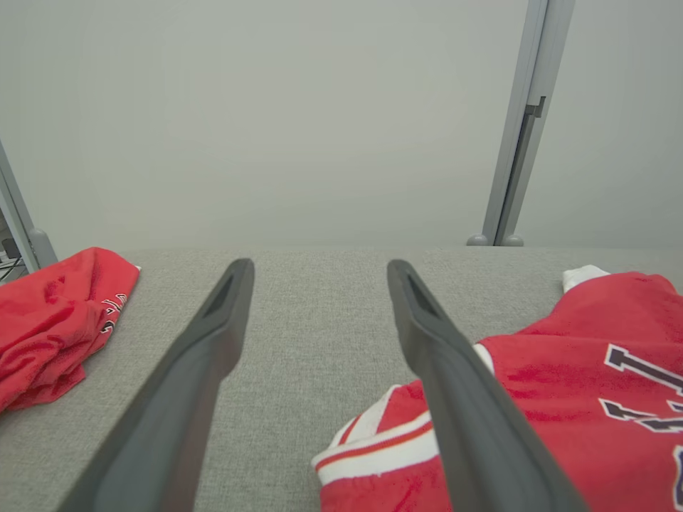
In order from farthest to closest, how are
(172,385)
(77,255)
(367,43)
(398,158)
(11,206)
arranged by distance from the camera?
(11,206)
(398,158)
(367,43)
(77,255)
(172,385)

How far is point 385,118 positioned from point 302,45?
182 mm

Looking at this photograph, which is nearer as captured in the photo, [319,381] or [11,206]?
[319,381]

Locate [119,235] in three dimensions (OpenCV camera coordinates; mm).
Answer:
(-487, -44, 745)

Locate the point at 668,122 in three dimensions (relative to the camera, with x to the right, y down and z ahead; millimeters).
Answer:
(571, -233, 594)

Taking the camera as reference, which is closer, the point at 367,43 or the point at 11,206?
the point at 367,43

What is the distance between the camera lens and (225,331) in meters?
0.080

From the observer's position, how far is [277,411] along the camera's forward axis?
21.5 centimetres

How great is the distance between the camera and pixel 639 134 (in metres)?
0.606

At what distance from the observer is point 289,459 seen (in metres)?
0.190

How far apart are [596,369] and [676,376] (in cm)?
4.6

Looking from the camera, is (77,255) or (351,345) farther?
(77,255)

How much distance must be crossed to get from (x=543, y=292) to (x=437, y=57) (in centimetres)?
43.1

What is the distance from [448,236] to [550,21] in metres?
0.395

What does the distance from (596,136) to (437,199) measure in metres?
0.292

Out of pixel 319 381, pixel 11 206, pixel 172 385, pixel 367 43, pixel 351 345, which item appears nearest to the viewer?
pixel 172 385

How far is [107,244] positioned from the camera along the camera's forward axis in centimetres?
75.5

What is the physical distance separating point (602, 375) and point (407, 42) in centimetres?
53.9

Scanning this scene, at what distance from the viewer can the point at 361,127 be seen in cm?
61.8

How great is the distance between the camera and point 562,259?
0.390m

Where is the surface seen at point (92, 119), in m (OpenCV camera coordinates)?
(-0.465, -0.257, 0.620)

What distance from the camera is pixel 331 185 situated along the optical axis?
67.5cm

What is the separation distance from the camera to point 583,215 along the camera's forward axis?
687 millimetres
